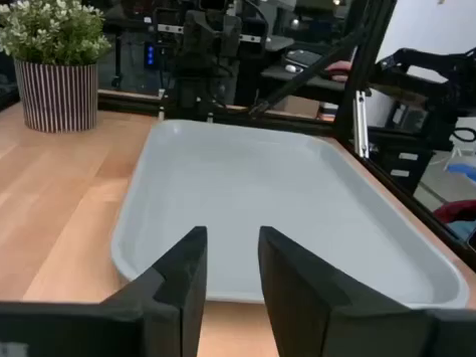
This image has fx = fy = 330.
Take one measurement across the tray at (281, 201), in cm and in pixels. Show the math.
Physical size ≈ 35.2 cm
Opposite edges: (125, 201), (424, 236)
Size in the image = sqrt((424 - 125)^2 + (236 - 201)^2) = 301 px
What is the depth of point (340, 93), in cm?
81.6
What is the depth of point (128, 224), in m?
0.325
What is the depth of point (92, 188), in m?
0.425
